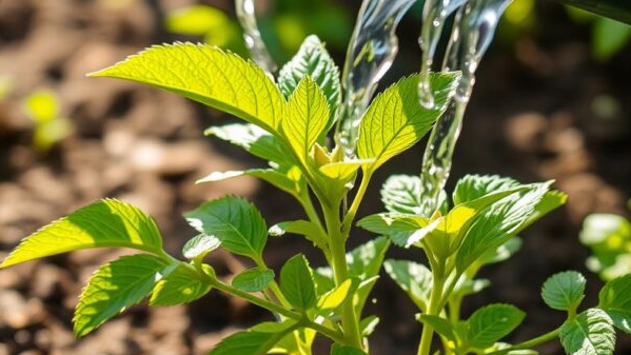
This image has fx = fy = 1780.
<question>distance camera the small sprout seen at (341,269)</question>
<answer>0.658 meters</answer>
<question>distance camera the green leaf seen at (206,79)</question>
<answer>0.614 meters</answer>
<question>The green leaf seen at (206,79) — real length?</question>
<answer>0.067 meters</answer>
